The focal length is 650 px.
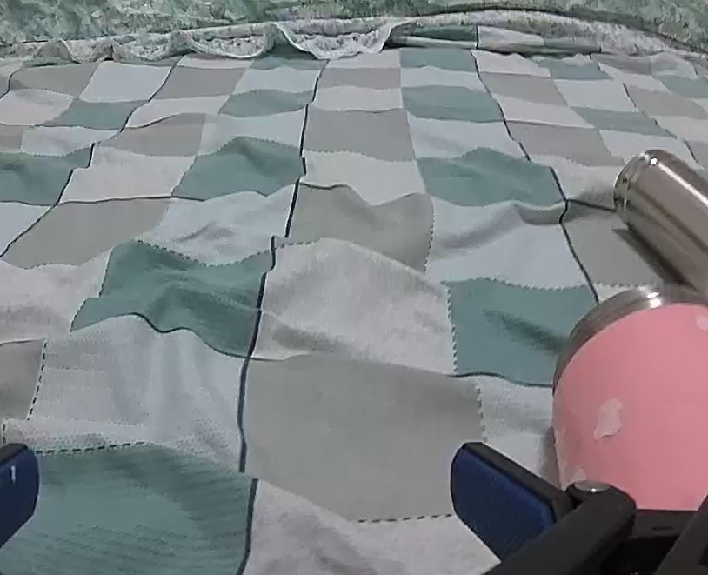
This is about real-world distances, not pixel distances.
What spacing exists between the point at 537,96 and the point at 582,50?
27.8 cm

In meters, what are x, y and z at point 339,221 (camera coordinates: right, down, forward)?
(-0.009, -0.042, 0.418)

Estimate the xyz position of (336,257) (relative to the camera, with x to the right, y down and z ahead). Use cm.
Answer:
(-1.0, -1.6, 35.2)

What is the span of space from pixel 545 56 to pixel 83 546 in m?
0.896

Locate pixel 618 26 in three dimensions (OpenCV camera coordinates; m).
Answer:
(0.439, -0.410, 0.925)

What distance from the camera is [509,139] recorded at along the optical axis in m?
0.566

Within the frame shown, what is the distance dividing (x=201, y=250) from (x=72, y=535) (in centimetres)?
21.1

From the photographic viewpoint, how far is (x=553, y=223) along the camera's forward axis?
1.408 ft

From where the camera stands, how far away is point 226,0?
3.172ft

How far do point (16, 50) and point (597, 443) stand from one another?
40.43 inches

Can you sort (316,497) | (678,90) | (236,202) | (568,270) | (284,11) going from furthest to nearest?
1. (284,11)
2. (678,90)
3. (236,202)
4. (568,270)
5. (316,497)

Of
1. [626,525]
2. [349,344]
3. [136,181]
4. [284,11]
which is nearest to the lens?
[626,525]

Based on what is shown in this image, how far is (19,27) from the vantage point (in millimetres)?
930

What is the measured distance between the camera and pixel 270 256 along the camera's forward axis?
14.41 inches

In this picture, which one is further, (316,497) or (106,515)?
(316,497)

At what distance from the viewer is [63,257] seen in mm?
386

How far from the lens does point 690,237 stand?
1.128ft

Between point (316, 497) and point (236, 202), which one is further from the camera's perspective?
point (236, 202)

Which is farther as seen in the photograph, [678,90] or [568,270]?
[678,90]

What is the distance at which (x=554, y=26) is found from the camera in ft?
2.972

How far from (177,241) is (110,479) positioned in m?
0.194

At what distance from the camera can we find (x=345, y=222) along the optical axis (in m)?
0.414

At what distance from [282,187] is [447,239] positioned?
5.64 inches
